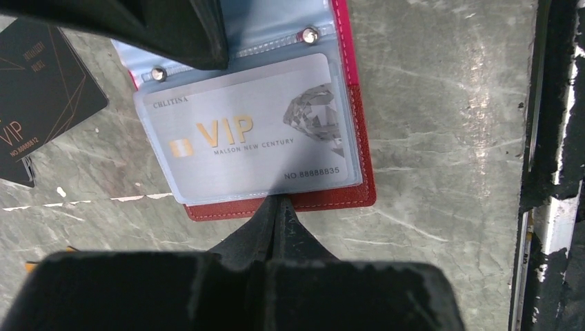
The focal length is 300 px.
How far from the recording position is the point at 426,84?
0.119 meters

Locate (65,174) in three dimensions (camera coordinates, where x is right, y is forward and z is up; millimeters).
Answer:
(-141, 183, -5)

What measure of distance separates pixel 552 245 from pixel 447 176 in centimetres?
5.8

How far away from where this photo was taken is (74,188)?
7.33 inches

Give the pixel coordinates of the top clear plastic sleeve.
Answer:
(234, 169)

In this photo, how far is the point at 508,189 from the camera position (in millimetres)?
129

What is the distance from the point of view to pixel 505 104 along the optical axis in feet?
0.380

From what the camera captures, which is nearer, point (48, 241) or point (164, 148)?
point (164, 148)

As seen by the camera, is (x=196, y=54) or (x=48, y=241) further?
(x=48, y=241)

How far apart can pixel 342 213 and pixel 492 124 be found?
0.076 metres

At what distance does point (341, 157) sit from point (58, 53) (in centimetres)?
14.9

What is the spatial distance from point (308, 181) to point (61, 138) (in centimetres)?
14.9

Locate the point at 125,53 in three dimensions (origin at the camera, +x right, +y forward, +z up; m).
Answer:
(-0.072, 0.129, 0.050)

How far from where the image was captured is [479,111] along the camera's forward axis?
11.9cm

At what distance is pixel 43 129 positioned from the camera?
167mm

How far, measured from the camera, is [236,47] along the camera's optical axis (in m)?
0.119

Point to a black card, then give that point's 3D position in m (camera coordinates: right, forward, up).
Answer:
(42, 90), at (-0.133, 0.157, 0.041)

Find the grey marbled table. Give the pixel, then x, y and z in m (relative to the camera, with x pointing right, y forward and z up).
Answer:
(449, 138), at (0.067, 0.126, 0.012)

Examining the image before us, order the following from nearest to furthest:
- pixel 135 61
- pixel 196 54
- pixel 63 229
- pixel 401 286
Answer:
pixel 401 286
pixel 196 54
pixel 135 61
pixel 63 229

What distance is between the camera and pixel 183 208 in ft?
0.569

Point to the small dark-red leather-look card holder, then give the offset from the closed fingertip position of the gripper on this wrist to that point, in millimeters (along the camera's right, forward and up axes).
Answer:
(363, 155), offset (38, -19, 23)

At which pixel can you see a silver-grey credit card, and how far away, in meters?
(256,134), 0.128 meters
